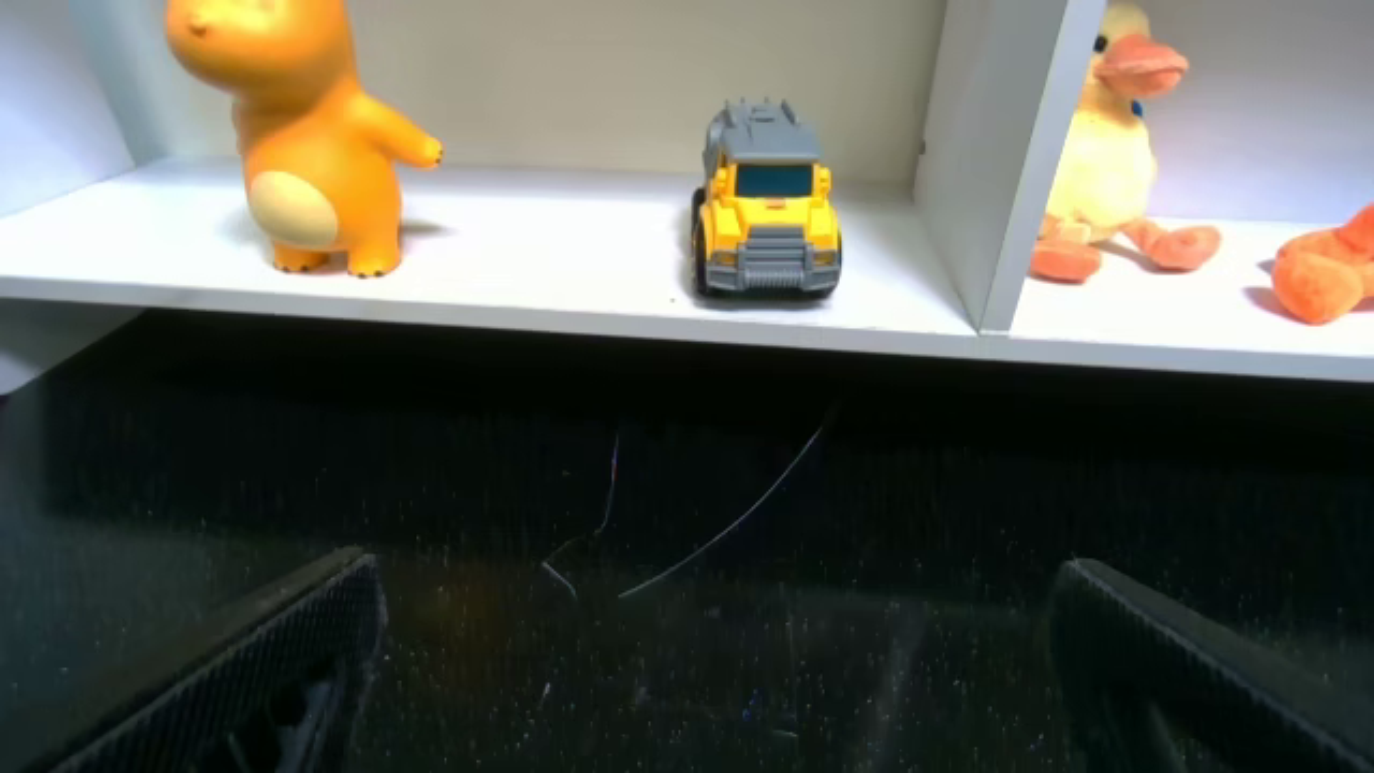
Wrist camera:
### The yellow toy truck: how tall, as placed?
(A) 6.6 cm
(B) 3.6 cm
A

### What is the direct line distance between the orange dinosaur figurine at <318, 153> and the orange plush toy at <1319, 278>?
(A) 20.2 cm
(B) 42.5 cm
B

